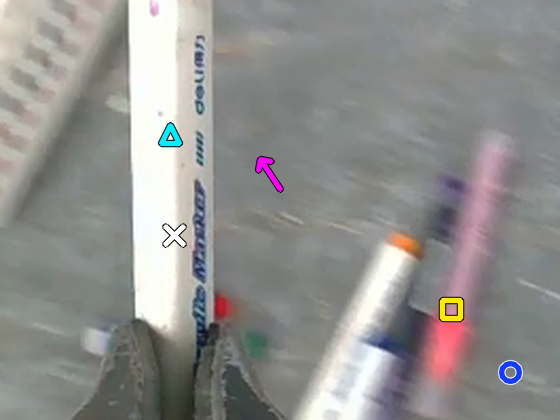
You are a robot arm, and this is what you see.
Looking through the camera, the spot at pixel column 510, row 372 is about 0.347 metres away.
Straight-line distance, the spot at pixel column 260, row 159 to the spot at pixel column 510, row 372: 0.155 metres.
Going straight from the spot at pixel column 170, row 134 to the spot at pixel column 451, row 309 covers 0.255 metres.
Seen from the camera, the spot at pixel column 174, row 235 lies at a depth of 0.134 metres.
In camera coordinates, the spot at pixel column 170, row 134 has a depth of 0.129 metres.
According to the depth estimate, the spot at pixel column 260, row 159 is 0.436 metres from the camera.
